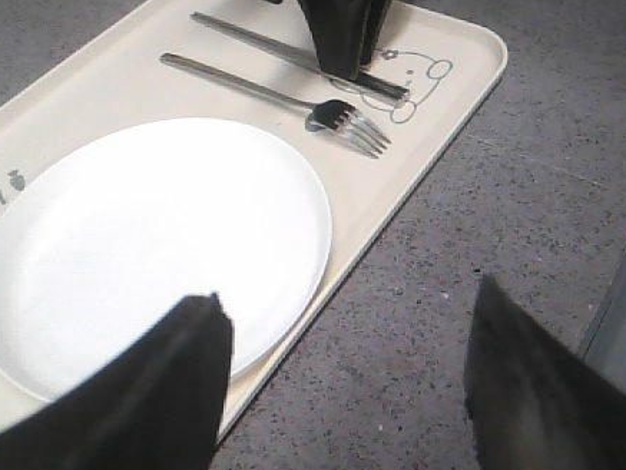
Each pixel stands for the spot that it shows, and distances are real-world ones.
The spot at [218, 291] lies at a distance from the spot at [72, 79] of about 220 mm.
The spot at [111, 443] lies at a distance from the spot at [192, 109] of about 400 mm.
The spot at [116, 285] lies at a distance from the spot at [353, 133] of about 162 mm.
